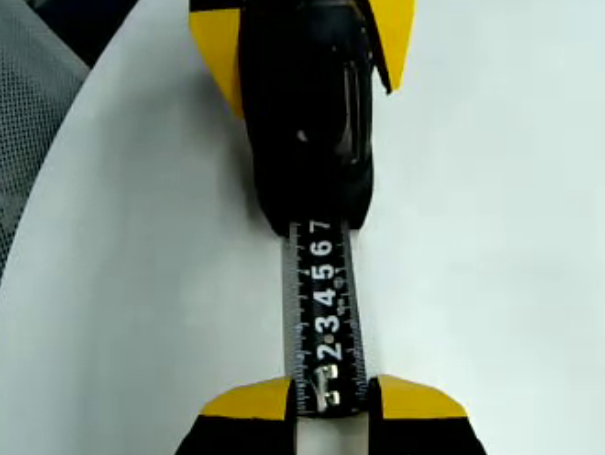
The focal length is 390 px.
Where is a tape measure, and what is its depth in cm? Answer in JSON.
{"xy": [327, 369], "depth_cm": 11.4}
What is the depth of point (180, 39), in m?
0.272
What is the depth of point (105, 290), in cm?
14.7
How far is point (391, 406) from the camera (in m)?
0.087
